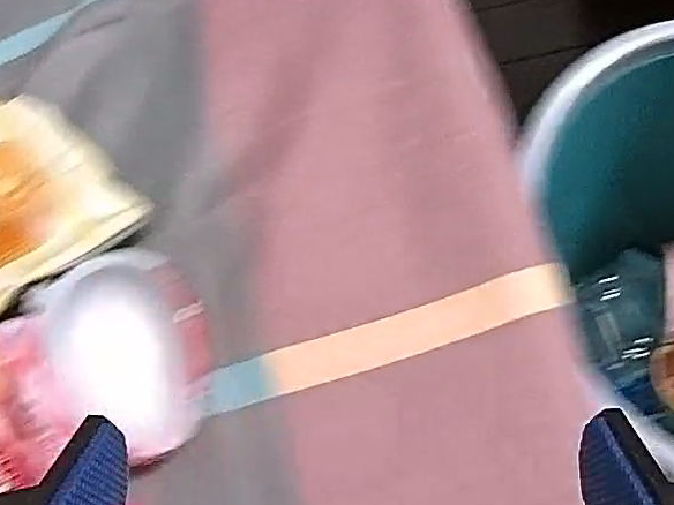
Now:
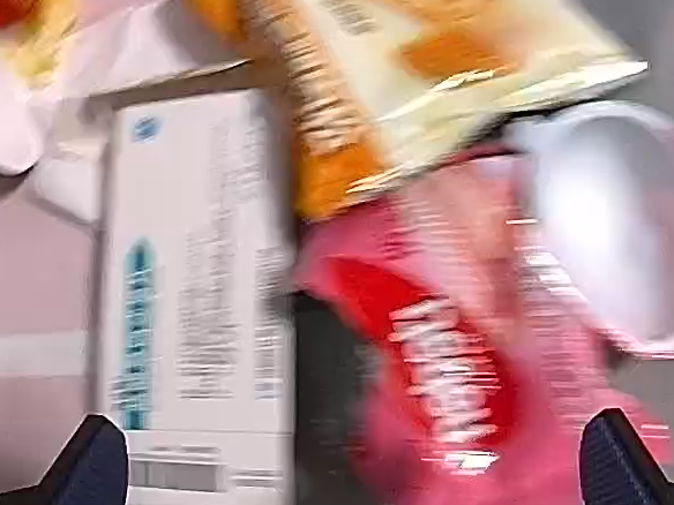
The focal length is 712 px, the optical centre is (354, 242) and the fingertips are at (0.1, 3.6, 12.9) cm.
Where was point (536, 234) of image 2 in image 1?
[34, 376]
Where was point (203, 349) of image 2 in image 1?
out of view
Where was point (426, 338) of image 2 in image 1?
out of view
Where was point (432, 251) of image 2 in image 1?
out of view
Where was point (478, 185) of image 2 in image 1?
out of view
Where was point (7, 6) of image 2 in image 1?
out of view
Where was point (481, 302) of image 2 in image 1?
[0, 433]
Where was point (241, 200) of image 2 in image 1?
out of view
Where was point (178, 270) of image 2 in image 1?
out of view
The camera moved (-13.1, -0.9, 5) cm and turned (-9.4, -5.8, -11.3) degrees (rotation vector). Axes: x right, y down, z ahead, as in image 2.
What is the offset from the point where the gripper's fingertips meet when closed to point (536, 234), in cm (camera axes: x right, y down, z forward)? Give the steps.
Match in image 1: (34, 376)
Lens distortion: too large to triangulate
Estimated depth ≈ 17.6 cm
Right of the camera = (x - centre x) · depth / focal length = (536 - 354) · 17.6 / 712 = 4.5 cm
Down from the camera = (y - centre y) · depth / focal length = (234 - 242) · 17.6 / 712 = -0.2 cm
Offset = (right, down, depth) - fingertips = (4.5, -0.2, 17.6) - (0.1, 3.6, 12.9) = (4.4, -3.8, 4.7) cm
Between the fingers? no
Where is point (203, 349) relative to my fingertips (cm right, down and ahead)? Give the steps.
Match in image 1: out of view, so can't triangulate
Estimated depth ≈ 20.1 cm
Right of the camera ≈ -4.4 cm
Down from the camera ≈ 3.1 cm
Offset = (right, down, depth) - fingertips = (-4.4, 3.1, 20.1) - (0.1, 3.6, 12.9) = (-4.5, -0.5, 7.2) cm
Between the fingers? no
